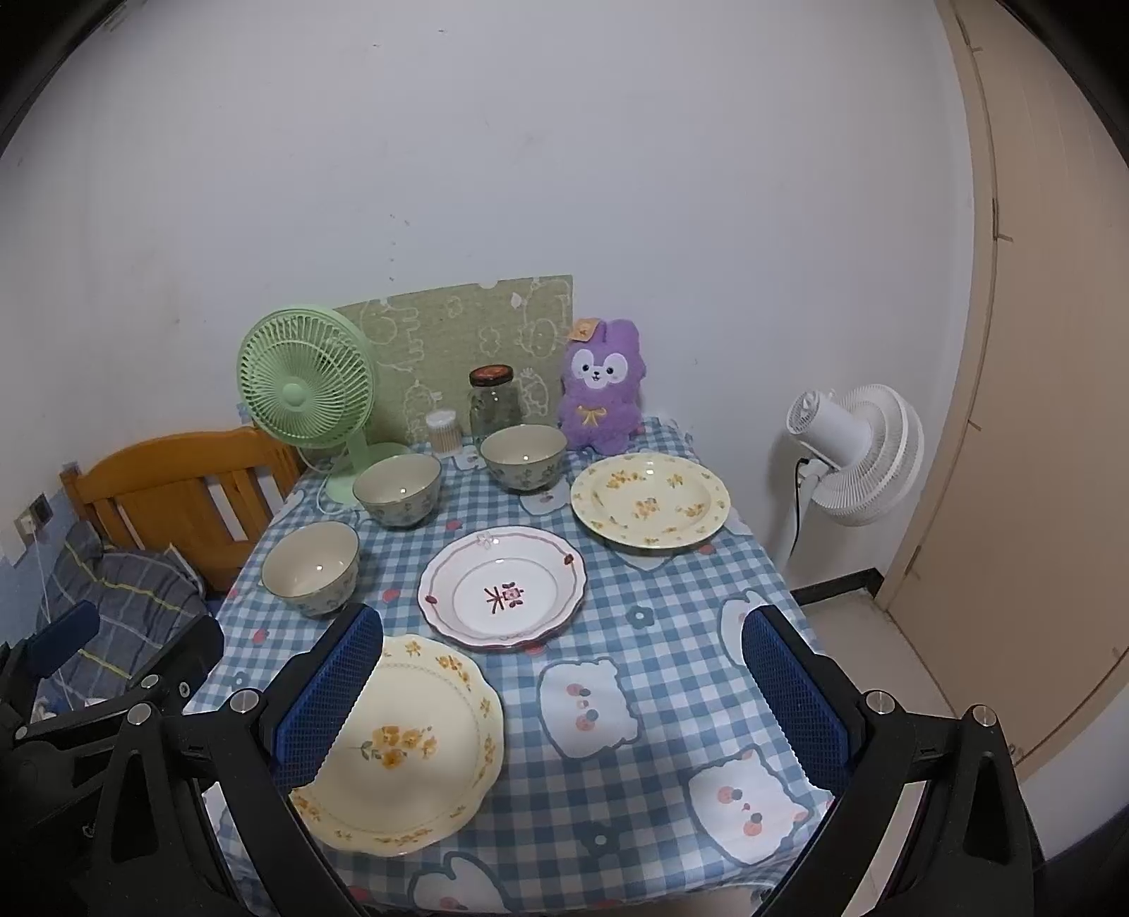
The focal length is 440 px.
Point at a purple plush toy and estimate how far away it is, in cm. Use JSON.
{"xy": [605, 367], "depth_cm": 66.3}
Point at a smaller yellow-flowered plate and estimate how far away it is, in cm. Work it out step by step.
Location: (656, 501)
Edge pixels: (571, 501), (729, 501)
Apparent size = 729 − 571 = 158 px
Physical size ≈ 20.2 cm
Depth = focal length × physical size / apparent size = 440 × 20.2 / 158 = 56.3 cm
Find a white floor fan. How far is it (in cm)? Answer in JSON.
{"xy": [864, 437], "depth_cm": 65.3}
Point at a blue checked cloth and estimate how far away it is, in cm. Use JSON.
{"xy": [605, 829], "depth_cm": 24.4}
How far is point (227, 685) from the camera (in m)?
0.336
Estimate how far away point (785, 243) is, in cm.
64.8
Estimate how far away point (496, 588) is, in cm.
46.3
